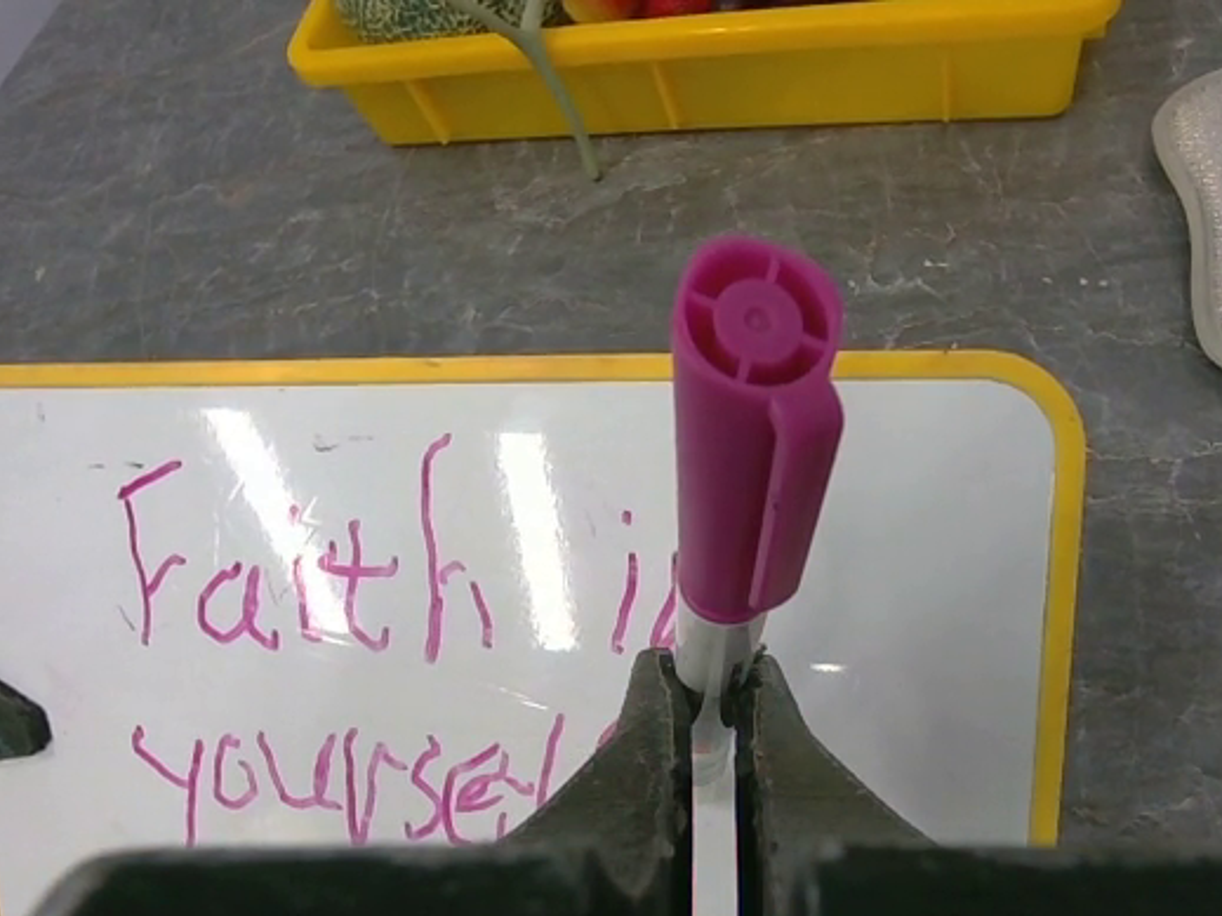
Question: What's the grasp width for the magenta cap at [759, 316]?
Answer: 1.3 centimeters

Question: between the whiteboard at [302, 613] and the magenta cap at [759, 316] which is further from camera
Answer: the whiteboard

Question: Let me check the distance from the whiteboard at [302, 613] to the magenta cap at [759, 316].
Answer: 19.6 centimeters

